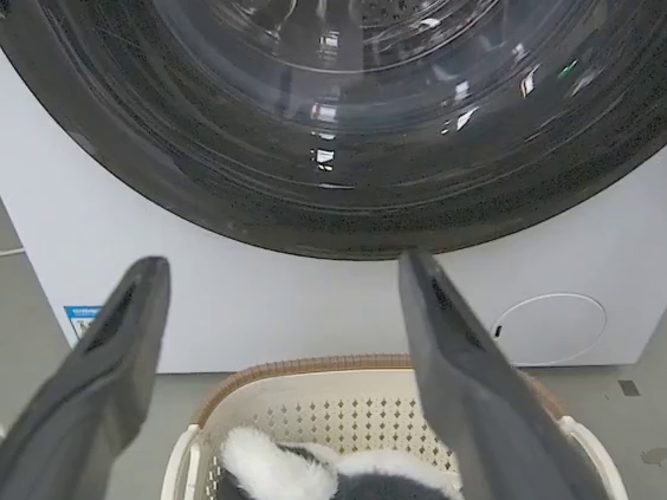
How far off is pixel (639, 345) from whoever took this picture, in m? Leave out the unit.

0.620

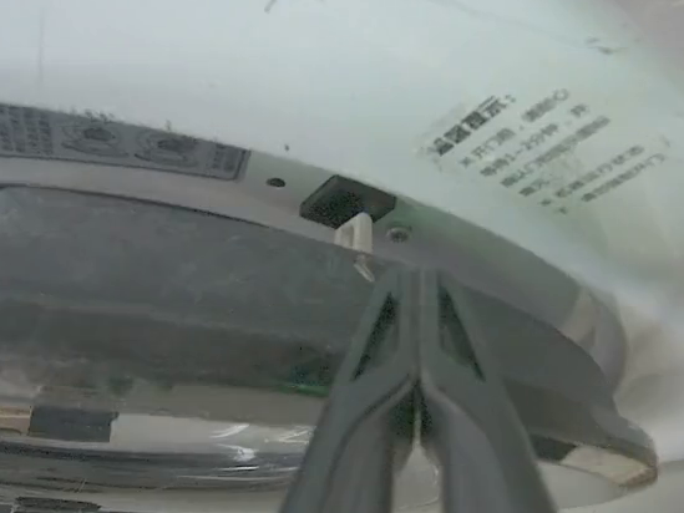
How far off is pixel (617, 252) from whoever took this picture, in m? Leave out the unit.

0.140

